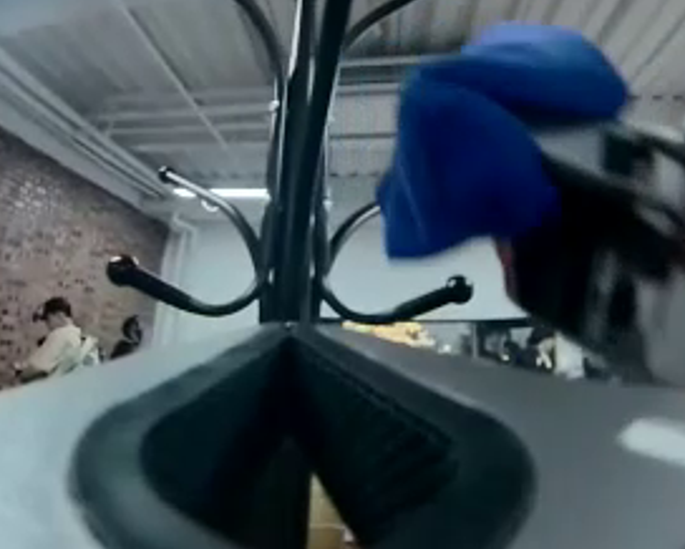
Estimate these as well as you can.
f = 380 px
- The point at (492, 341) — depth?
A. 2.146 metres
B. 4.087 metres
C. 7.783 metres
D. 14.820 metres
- B. 4.087 metres
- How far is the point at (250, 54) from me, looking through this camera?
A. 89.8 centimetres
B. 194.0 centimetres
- B. 194.0 centimetres
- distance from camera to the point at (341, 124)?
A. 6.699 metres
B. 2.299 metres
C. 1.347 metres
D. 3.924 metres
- B. 2.299 metres
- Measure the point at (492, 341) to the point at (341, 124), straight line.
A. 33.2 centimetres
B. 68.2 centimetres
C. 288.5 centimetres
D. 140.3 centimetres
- C. 288.5 centimetres
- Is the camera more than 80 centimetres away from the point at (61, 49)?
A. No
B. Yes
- B. Yes
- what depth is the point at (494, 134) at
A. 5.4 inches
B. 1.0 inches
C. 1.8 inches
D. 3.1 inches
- A. 5.4 inches
